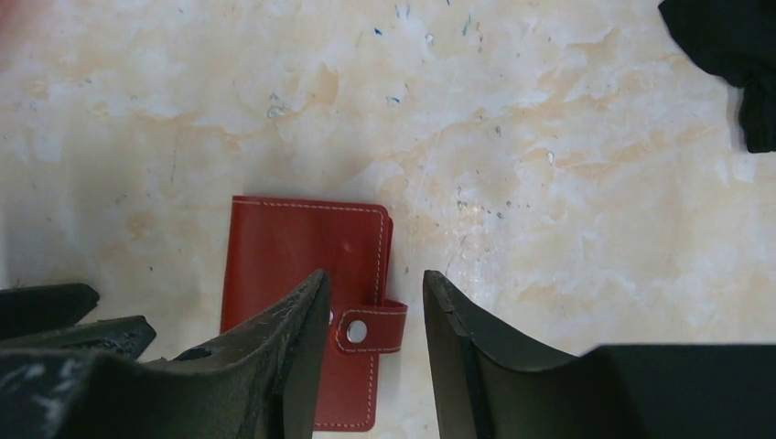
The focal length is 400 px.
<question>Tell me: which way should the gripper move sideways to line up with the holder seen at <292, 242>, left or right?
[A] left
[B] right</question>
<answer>[A]</answer>
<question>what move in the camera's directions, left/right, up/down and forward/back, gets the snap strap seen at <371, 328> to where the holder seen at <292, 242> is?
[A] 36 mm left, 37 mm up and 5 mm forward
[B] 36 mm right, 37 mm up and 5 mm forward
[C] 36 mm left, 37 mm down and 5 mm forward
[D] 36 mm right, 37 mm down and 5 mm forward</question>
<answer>[A]</answer>
